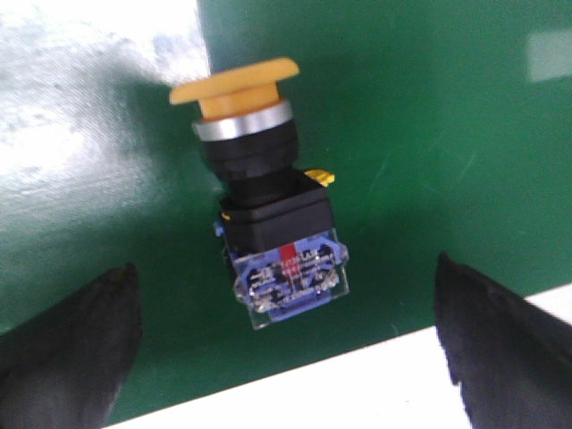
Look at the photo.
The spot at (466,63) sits 15.7 centimetres from the camera.
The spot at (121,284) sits 9.2 centimetres from the camera.
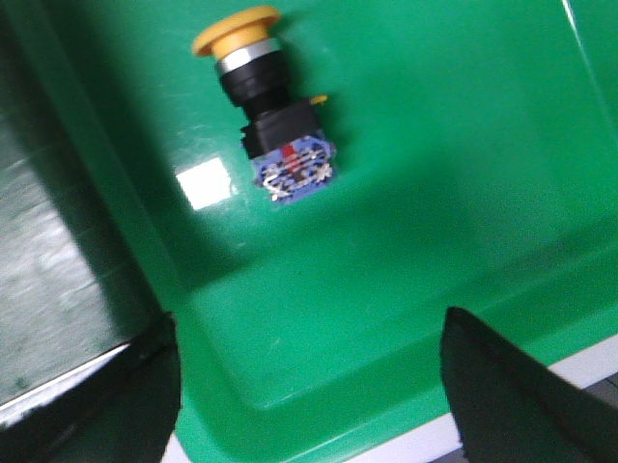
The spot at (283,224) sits 22.9 centimetres from the camera.
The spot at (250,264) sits 23.1 centimetres from the camera.
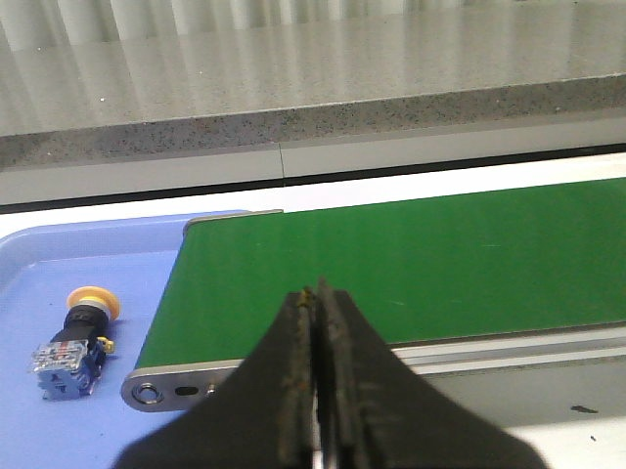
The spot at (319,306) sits 11.4 centimetres from the camera.
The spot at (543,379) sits 26.0 centimetres from the camera.
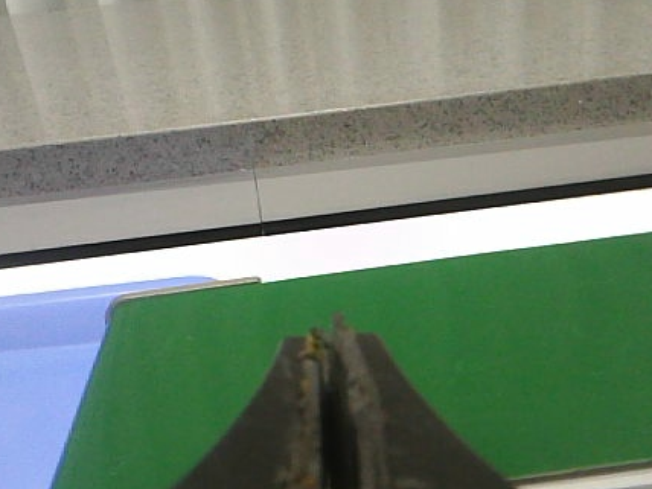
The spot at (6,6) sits 102.4 centimetres from the camera.
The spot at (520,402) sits 28.5 centimetres from the camera.
